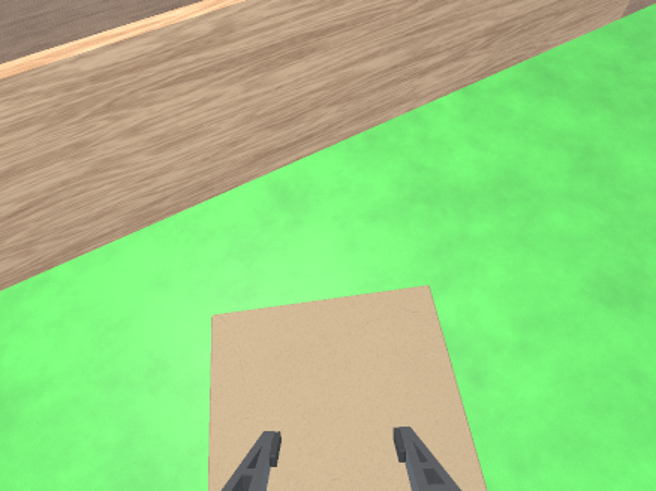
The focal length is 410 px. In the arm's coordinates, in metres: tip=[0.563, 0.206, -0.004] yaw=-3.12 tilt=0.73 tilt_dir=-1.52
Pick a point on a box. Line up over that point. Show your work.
Box: at (339, 412)
Going straight down, the gripper lands at: (341, 453)
Error right in the picture ≈ -0.001 m
Error up in the picture ≈ 0.020 m
Picture right, in the arm's axes = (cos(yaw), sin(yaw)) = (cos(-3.12), sin(-3.12)) = (-1.000, -0.022)
Picture up, in the arm's axes = (-sin(yaw), cos(yaw)) = (0.022, -1.000)
Move = error right · picture right + error up · picture up = -0.001 · (-1.000, -0.022) + 0.020 · (0.022, -1.000) = (0.001, -0.020) m
New position = tip + move = (0.563, 0.206) + (0.001, -0.020) = (0.564, 0.186) m
Length of the move = √(0.001² + (-0.020)²) = 0.02002 m
Lined up before the move (within 0.02 m)? 0.02002 ≥ 0.02, so no
